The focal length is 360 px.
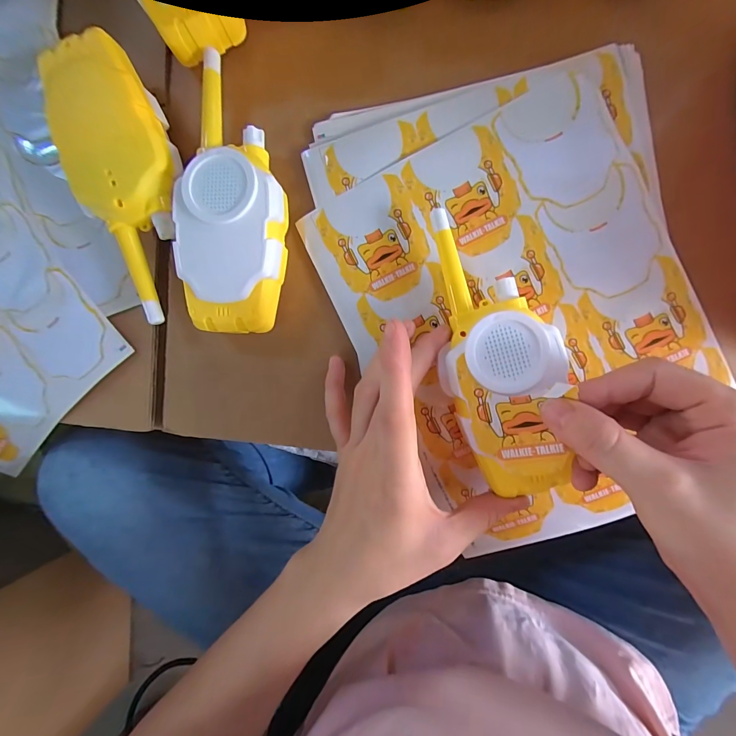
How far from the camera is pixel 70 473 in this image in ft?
0.92

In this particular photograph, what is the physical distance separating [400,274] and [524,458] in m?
0.13

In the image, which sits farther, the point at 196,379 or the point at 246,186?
the point at 196,379

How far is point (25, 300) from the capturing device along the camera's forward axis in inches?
10.11

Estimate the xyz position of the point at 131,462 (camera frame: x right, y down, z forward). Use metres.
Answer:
(-0.180, 0.072, 0.277)

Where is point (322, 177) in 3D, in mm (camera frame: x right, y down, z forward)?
(-29, -122, 234)

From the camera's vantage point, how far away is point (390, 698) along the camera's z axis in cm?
23.9

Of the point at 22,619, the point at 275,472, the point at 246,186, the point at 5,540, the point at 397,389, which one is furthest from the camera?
the point at 5,540

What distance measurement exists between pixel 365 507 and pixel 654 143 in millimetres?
271

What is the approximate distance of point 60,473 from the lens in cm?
28.2

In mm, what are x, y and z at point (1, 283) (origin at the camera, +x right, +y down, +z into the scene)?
(-259, -59, 258)

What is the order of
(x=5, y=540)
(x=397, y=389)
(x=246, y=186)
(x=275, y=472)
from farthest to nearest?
(x=5, y=540) → (x=275, y=472) → (x=246, y=186) → (x=397, y=389)

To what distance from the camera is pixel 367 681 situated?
0.27m

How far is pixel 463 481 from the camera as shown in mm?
239

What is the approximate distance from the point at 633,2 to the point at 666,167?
0.322 feet

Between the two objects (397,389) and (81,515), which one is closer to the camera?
(397,389)

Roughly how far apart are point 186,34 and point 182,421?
244 millimetres

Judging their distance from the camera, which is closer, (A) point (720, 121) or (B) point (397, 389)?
(B) point (397, 389)

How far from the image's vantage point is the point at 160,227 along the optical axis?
0.759 feet

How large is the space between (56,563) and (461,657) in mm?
627

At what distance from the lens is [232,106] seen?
0.24m

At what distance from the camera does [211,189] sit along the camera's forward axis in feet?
0.69

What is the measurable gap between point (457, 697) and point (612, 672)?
0.529ft
